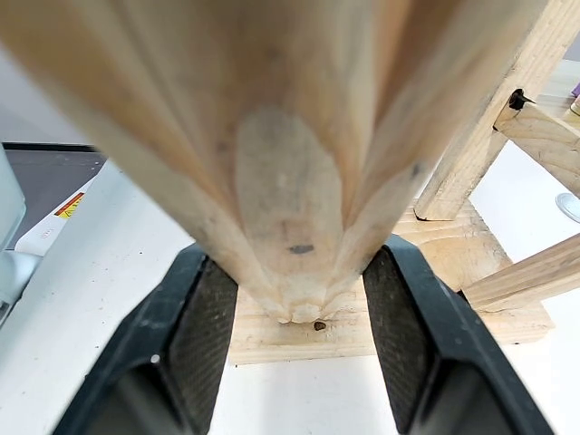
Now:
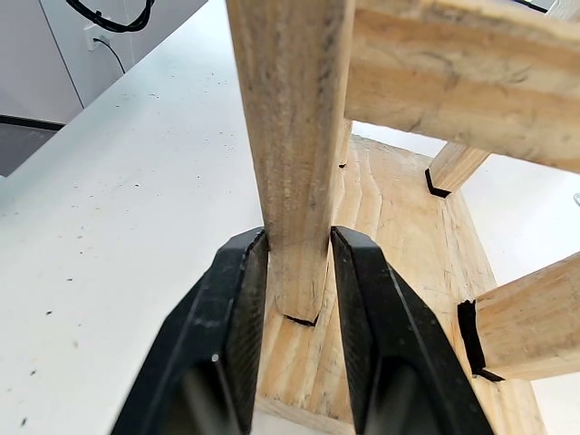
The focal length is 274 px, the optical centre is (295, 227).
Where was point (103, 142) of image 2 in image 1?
[112, 213]
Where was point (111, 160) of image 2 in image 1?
[120, 231]
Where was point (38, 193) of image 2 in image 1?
[66, 271]
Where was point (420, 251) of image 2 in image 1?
hidden
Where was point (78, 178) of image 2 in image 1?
[95, 252]
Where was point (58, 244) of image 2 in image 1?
[85, 316]
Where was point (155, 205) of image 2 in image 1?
[156, 271]
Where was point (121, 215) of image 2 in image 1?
[130, 284]
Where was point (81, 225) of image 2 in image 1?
[100, 297]
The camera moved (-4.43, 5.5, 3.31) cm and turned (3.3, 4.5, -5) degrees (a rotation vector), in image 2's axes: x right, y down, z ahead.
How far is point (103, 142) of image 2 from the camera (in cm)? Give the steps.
Match in image 1: (112, 213)
Lens distortion: small
With the camera's turn undone = (112, 213) rotated by (-3.3, -4.5, 5) degrees = (81, 211)
Parallax in y = 211 − 142 = 69 px
Pixels from centre = 211 − 227 = -16 px
Depth = (focal length × move down − pixels from centre × move ahead) / parallax = (274 × 5.5 − (-16) × 3.31) / 69 = (1507 − (-52.96)) / 69 = 1559.96 / 69 = 22.6 cm
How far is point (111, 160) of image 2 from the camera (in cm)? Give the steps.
Match in image 1: (120, 231)
Lens distortion: small
With the camera's turn undone = (120, 231) rotated by (-3.3, -4.5, 5) degrees = (88, 230)
Parallax in y = 230 − 160 = 70 px
Pixels from centre = 230 − 227 = 3 px
Depth = (focal length × move down − pixels from centre × move ahead) / parallax = (274 × 5.5 − 3 × 3.31) / 70 = (1507 − 9.93) / 70 = 1497.07 / 70 = 21.4 cm
